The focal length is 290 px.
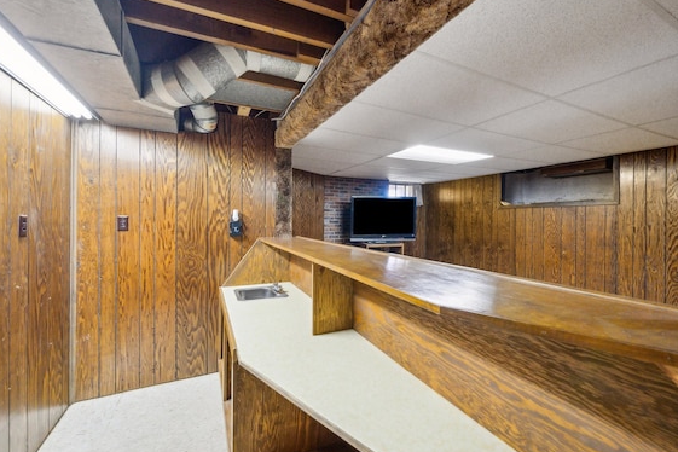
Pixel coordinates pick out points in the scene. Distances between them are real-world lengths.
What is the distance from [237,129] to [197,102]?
0.83 meters

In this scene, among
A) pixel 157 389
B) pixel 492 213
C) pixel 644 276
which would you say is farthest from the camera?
pixel 492 213

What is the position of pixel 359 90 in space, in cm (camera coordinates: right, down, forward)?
(10, -66, 143)

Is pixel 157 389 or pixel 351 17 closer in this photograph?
pixel 351 17

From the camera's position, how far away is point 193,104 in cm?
196

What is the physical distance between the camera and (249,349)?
4.20ft

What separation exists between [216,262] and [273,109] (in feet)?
4.64

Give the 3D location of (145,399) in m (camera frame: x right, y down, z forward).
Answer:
(-1.50, 1.34, 2.26)

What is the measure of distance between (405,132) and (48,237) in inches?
102

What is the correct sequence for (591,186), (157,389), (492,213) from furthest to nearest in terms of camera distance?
1. (492,213)
2. (591,186)
3. (157,389)

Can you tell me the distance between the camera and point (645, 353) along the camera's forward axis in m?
0.43

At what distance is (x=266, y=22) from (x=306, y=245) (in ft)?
3.95

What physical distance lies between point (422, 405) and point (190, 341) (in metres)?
2.26

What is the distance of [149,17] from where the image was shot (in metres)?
1.35

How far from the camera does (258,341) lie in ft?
4.51

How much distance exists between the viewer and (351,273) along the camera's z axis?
3.33ft

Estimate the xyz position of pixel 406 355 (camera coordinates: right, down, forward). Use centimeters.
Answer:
(26, 50, 114)

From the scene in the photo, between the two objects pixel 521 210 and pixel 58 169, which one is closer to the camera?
pixel 58 169

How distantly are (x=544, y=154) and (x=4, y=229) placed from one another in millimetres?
4115

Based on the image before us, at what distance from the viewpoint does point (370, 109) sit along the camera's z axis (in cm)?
188

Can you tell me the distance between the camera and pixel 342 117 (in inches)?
80.4

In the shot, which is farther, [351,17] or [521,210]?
[521,210]

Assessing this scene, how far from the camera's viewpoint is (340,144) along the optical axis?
277 cm
